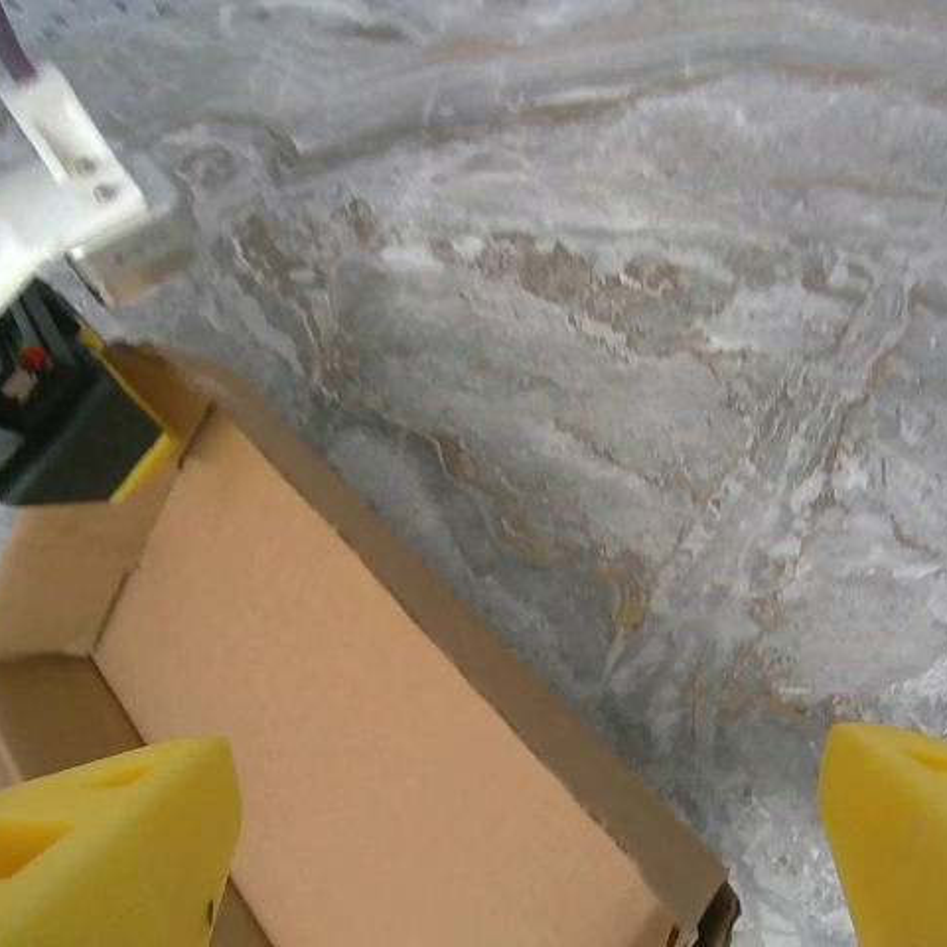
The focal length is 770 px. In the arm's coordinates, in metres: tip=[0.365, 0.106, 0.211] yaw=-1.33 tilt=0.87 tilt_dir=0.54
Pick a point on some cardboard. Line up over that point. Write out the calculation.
Cardboard: pixel (435, 803)
Where the gripper would land: (714, 771)
Error right in the image ≈ -0.089 m
Error up in the image ≈ -0.009 m
Image right, in the arm's axes = (cos(yaw), sin(yaw)) = (cos(-1.33), sin(-1.33)) = (0.238, -0.971)
Image up, in the arm's axes = (-sin(yaw), cos(yaw)) = (0.971, 0.238)
Move = error right · image right + error up · image up = -0.089 · (0.238, -0.971) + (-0.009) · (0.971, 0.238) = (-0.030, 0.084) m
New position = tip + move = (0.365, 0.106) + (-0.030, 0.084) = (0.335, 0.190) m
Distance to move = √((-0.030)² + 0.084²) = 0.089 m
Lined up before the move (within 0.02 m)? 0.089 ≥ 0.02, so no
